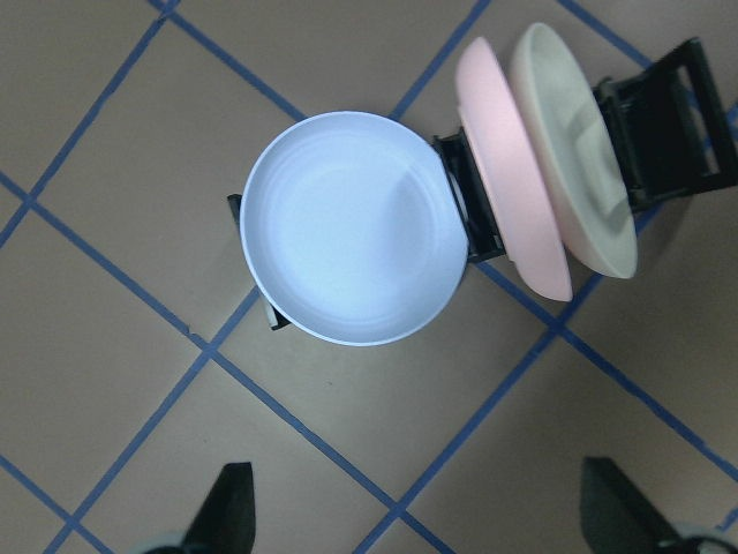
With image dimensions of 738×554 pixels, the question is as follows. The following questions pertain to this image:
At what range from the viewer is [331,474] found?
532 millimetres

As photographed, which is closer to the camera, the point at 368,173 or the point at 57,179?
the point at 368,173

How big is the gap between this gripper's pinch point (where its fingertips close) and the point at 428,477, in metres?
0.392

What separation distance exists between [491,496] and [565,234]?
29.7 centimetres

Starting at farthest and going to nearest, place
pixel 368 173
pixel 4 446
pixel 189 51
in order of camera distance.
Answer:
pixel 4 446 > pixel 189 51 > pixel 368 173

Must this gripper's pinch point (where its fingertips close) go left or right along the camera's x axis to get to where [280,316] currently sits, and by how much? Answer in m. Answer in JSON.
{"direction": "left", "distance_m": 0.090}

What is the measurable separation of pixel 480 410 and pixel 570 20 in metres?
0.375

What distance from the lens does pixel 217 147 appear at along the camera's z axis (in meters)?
0.521

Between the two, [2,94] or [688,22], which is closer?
[688,22]

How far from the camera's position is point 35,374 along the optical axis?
0.548 meters

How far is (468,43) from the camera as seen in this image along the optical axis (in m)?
0.499

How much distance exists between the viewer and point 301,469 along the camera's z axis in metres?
0.534

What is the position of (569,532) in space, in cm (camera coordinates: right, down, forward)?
(19.1, 24.6, 51.9)

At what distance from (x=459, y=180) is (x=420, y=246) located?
0.225 ft

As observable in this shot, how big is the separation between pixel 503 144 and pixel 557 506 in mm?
375

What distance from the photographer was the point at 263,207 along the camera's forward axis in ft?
1.470

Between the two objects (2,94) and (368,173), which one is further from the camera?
(2,94)

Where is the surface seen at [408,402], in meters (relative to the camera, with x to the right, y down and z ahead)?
(0.036, 0.120, 0.523)

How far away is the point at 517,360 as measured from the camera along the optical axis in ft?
1.683

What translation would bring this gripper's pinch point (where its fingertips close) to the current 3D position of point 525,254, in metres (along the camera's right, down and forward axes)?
(0.085, -0.073, 0.180)

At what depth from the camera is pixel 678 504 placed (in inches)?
20.06

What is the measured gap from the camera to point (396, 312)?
47.5 cm

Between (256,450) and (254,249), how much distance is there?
0.721ft

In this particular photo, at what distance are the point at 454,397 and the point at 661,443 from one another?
7.84 inches

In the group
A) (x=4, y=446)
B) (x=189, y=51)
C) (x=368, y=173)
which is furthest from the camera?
(x=4, y=446)

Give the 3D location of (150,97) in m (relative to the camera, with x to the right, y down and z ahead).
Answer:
(-0.217, -0.178, 0.523)

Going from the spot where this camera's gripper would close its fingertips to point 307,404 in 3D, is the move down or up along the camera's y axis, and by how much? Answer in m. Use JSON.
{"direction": "down", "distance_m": 0.067}
